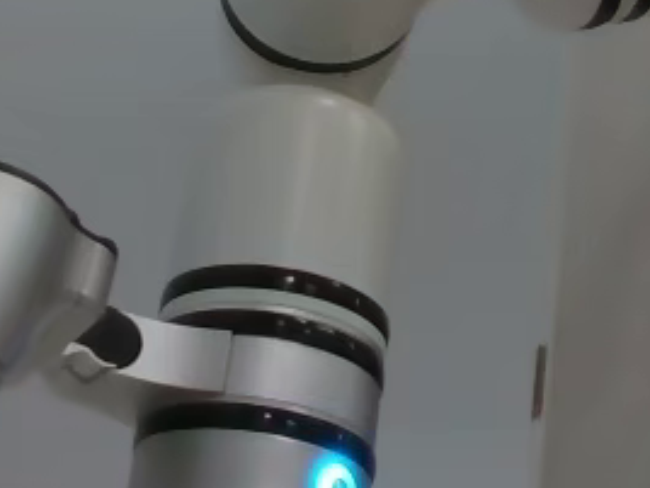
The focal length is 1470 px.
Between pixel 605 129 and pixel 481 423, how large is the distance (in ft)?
2.85

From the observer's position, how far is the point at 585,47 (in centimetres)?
166.5

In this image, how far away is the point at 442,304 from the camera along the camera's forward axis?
864 mm

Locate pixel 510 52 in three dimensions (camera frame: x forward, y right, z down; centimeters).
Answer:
(84.4, 10.6, -11.0)

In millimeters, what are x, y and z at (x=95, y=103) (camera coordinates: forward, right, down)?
(880, -137, -85)

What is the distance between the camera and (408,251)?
86.4 centimetres

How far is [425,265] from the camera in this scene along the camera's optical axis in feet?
2.83

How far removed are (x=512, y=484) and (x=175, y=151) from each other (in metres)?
0.28

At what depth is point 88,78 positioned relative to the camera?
0.88 meters

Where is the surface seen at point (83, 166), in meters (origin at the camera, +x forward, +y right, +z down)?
(0.885, -0.146, -0.047)

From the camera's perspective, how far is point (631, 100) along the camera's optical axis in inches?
65.70

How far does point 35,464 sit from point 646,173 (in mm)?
963

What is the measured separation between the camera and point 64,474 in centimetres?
90.9

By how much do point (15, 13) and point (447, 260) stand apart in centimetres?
29.7

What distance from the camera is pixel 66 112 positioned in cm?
88.3

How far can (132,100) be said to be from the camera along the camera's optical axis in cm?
87.7
